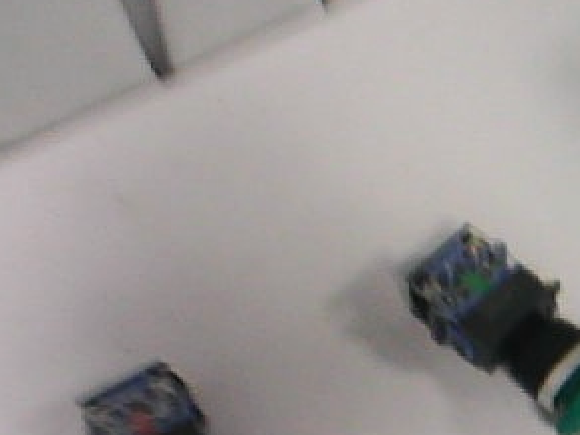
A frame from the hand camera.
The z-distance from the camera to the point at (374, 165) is 0.393 m.
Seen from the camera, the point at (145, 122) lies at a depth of 0.418 m.
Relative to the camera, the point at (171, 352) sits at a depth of 0.367 m.
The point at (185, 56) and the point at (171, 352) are 0.128 m apart.
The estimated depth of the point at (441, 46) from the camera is 0.416 m.
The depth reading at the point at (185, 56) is 0.418 m.
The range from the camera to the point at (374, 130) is 0.401 m.
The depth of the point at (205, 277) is 0.380 m.
